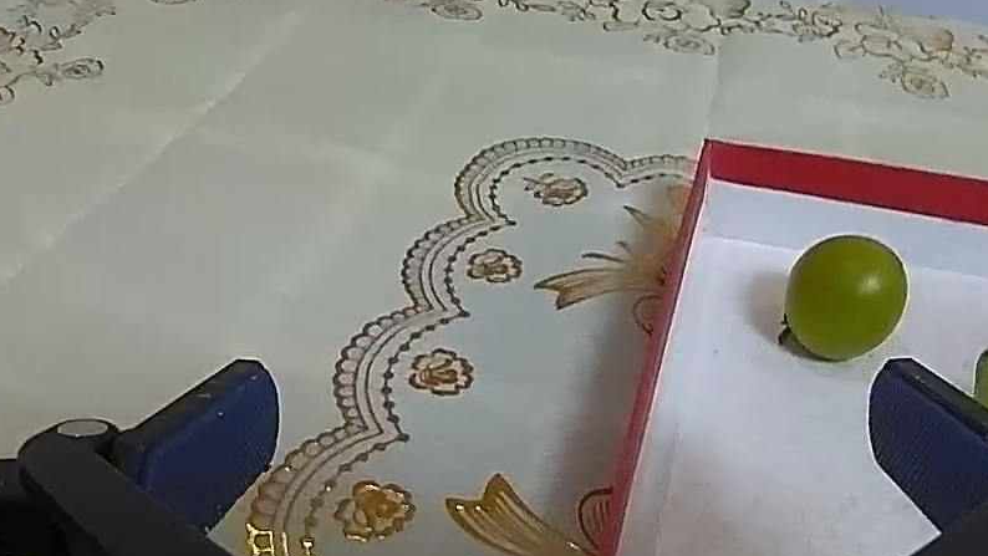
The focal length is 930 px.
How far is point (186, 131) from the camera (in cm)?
34.9
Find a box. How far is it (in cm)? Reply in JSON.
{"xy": [753, 505], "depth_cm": 20.7}
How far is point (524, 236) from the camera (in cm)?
30.7
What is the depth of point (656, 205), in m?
0.33
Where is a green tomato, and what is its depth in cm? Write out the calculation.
Location: (849, 286)
Endpoints: (846, 235), (846, 358)
Apparent size = 358 - 235 = 123 px
Physical size ≈ 3.4 cm
Depth = focal length · physical size / apparent size = 930 · 3.4 / 123 = 25.7 cm
